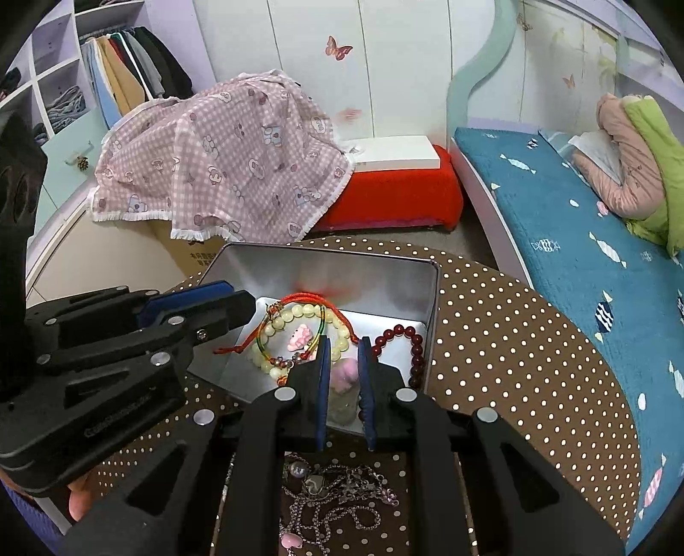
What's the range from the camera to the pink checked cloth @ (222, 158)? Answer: Approximately 24.6 in
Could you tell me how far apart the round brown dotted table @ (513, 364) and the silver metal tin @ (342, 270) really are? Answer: Approximately 5.4 in
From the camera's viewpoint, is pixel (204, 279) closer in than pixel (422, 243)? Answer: Yes
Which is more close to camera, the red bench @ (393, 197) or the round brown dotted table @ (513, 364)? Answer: The round brown dotted table
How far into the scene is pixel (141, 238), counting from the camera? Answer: Approximately 30.8 in
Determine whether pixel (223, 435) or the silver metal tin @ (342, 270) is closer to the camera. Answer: Pixel (223, 435)
